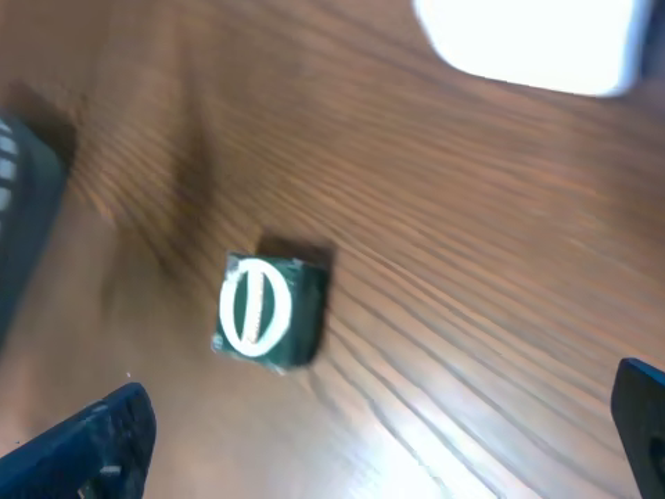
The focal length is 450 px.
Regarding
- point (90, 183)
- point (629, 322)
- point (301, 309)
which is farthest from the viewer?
point (90, 183)

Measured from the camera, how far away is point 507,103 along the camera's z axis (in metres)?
0.220

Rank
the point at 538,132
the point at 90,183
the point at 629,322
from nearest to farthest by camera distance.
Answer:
the point at 629,322 → the point at 538,132 → the point at 90,183

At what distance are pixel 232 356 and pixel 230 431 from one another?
0.159ft

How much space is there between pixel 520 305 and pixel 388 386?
0.082 metres

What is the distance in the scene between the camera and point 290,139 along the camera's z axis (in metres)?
0.303

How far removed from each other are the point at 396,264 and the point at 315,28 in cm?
17.3

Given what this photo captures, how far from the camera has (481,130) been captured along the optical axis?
0.226 m

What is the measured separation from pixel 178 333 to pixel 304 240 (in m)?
0.134

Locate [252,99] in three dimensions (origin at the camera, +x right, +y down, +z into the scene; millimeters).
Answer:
(-57, -108, 329)

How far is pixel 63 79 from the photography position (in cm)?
51.2

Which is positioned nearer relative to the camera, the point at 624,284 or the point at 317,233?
the point at 624,284

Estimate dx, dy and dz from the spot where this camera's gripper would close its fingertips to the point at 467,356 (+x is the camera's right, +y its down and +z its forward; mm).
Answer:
(59, 19, 123)

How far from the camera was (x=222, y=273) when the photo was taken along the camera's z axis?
32.6 centimetres

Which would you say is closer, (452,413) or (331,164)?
(452,413)

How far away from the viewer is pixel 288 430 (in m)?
0.276

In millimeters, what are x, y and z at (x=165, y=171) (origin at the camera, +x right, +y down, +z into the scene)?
(-136, -64, 381)

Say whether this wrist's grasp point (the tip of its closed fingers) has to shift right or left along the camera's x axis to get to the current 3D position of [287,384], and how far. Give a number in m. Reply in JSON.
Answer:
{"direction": "left", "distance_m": 0.035}

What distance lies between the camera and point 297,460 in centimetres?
26.9

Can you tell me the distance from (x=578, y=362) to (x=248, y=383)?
0.657 feet

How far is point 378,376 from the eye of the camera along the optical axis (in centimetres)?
24.4

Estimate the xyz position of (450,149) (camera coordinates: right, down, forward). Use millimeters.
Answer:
(63, -53, 235)

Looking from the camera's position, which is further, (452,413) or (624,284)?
(452,413)

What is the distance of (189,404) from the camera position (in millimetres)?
330

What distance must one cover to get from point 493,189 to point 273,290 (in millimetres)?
134

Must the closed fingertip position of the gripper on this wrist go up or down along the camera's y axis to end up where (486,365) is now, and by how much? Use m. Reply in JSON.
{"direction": "down", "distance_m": 0.021}

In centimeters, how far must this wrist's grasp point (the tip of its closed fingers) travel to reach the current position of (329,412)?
17.6
